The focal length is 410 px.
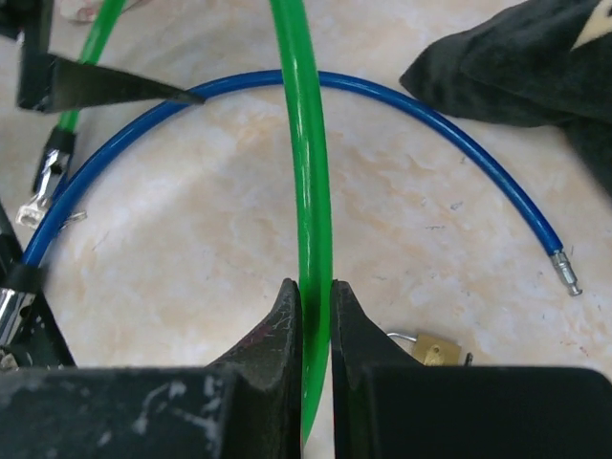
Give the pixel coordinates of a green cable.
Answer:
[308, 143]

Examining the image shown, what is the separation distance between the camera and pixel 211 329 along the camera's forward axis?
316mm

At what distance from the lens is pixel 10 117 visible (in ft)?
1.269

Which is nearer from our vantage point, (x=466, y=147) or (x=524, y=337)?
(x=524, y=337)

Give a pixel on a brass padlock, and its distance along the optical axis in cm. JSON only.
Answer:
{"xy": [434, 347], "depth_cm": 28.0}

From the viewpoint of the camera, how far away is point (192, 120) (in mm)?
362

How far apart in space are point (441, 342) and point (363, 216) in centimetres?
10.9

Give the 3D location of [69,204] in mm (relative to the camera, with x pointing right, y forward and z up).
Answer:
(-193, 352, 21)

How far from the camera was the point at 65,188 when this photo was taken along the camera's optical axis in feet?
1.154

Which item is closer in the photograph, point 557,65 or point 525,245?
point 557,65

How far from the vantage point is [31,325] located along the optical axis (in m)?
0.335

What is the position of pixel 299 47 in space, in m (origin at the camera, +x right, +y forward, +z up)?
(-0.002, 0.127, 0.056)

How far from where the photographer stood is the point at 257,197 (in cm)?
33.7

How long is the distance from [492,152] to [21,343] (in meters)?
0.397

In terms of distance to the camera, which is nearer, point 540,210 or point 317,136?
point 317,136

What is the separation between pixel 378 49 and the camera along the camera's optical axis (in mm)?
355

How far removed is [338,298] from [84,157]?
1.073 ft

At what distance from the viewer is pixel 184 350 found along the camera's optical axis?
31.6 centimetres

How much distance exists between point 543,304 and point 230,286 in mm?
233
